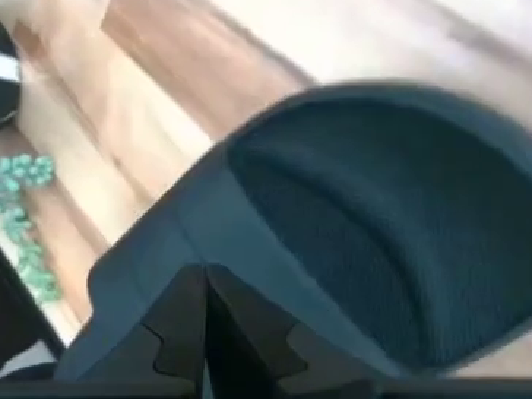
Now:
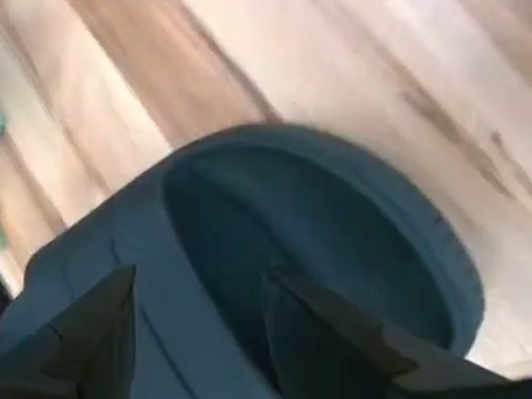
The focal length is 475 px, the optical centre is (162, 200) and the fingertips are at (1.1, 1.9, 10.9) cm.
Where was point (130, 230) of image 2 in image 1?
[200, 210]
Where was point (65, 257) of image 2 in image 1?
[131, 263]
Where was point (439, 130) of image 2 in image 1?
[494, 57]
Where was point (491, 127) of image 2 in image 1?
out of view
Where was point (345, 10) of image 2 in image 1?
out of view
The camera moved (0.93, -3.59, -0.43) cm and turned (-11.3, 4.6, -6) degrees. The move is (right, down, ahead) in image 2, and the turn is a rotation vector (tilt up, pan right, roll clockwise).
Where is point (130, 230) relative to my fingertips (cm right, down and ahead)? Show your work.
Match in image 1: (200, 210)
Lens distortion: small
Corrected for the turn = (200, 210) rotated by (11.3, -4.6, 6) degrees = (166, 118)
Parallax in y = 118 - 230 = -112 px
Pixels from centre = 118 - 200 = -82 px
Depth = (focal length * move down - pixels from centre * move ahead) / parallax = (475 * (-3.59) - (-82) * (-0.43)) / (-112) = (-1705.25 - 35.26) / (-112) = -1740.51 / (-112) = 15.5 cm
Right of the camera = (x - centre x) * depth / focal length = (130 - 162) * 15.5 / 475 = -1.0 cm
Down from the camera = (y - centre y) * depth / focal length = (230 - 200) * 15.5 / 475 = 1.0 cm
Offset = (right, down, depth) - fingertips = (-1.0, 1.0, 15.5) - (1.1, 1.9, 10.9) = (-2.1, -0.9, 4.6) cm
Is that point where the fingertips would close? no
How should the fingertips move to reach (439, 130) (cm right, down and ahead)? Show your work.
Match in image 1: (494, 57)
Lens distortion: small
Corrected for the turn = (494, 57) rotated by (11.3, -4.6, 6) degrees = (480, -6)
Parallax in y = -6 - 130 = -136 px
Pixels from centre = -6 - 200 = -206 px
Depth = (focal length * move down - pixels from centre * move ahead) / parallax = (475 * (-3.59) - (-206) * (-0.43)) / (-136) = (-1705.25 - 88.58) / (-136) = -1793.83 / (-136) = 13.2 cm
Right of the camera = (x - centre x) * depth / focal length = (439 - 162) * 13.2 / 475 = 7.7 cm
Down from the camera = (y - centre y) * depth / focal length = (130 - 200) * 13.2 / 475 = -1.9 cm
Offset = (right, down, depth) - fingertips = (7.7, -1.9, 13.2) - (1.1, 1.9, 10.9) = (6.6, -3.8, 2.3) cm
Is that point where the fingertips would close? no
